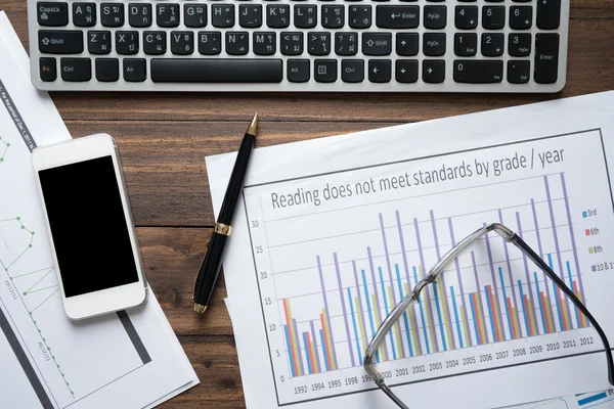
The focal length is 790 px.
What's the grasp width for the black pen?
~1.2cm
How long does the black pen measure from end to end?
~14.4cm
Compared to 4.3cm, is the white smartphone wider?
yes
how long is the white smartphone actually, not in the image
~12.3cm
